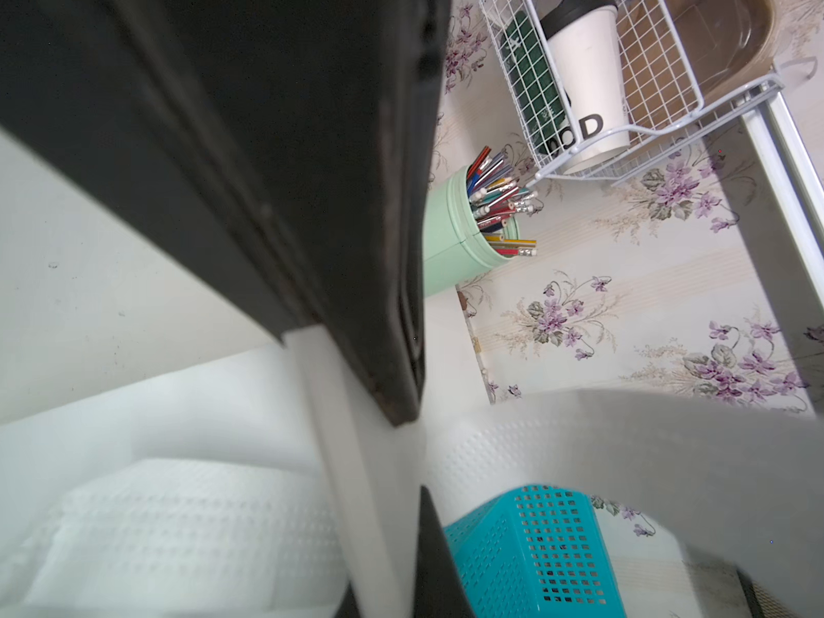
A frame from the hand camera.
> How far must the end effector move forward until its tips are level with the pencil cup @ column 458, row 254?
27.1 cm
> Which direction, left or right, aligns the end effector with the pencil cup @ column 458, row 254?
right
